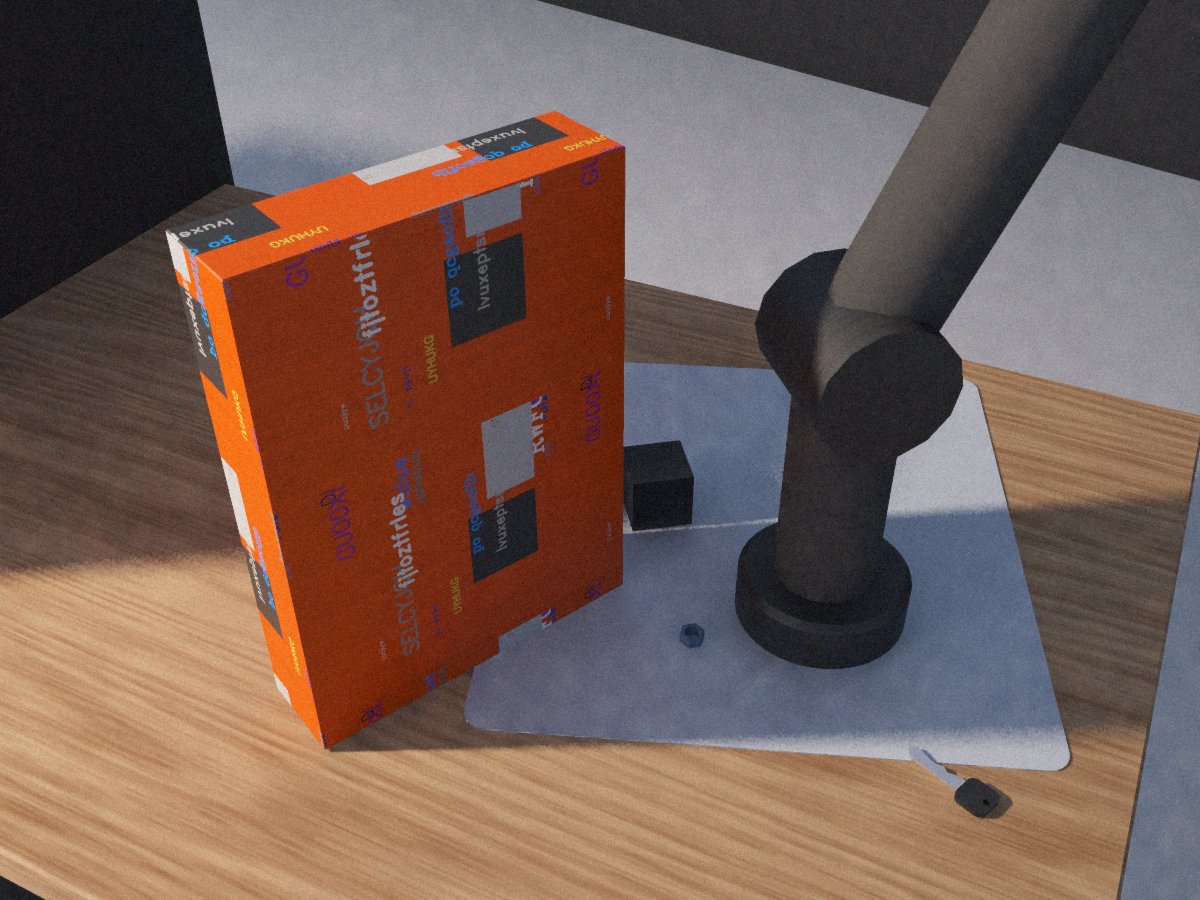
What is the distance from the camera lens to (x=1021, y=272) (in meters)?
2.902

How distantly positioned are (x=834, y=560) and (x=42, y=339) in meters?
0.664

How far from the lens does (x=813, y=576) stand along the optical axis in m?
0.679

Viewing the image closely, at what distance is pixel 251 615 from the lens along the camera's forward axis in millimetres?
734

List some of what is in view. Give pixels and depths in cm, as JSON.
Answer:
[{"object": "nut", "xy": [691, 631], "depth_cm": 71.7}, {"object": "key", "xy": [965, 790], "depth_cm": 62.7}]

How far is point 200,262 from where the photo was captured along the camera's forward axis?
494mm

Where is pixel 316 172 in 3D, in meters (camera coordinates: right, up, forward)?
(-0.771, 0.755, 3.362)

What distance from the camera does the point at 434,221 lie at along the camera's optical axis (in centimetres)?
53.1

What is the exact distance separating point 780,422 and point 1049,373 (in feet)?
6.139

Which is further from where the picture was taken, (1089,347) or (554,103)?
(554,103)

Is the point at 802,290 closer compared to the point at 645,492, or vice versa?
the point at 802,290

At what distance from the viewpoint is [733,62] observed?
4000mm

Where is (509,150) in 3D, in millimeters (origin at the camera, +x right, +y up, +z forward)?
(-42, 139, 575)

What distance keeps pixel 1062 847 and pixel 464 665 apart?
1.060ft

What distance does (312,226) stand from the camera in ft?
1.693

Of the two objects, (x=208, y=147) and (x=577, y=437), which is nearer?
(x=577, y=437)

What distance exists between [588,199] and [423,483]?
0.518 feet

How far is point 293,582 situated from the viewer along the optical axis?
58.0cm
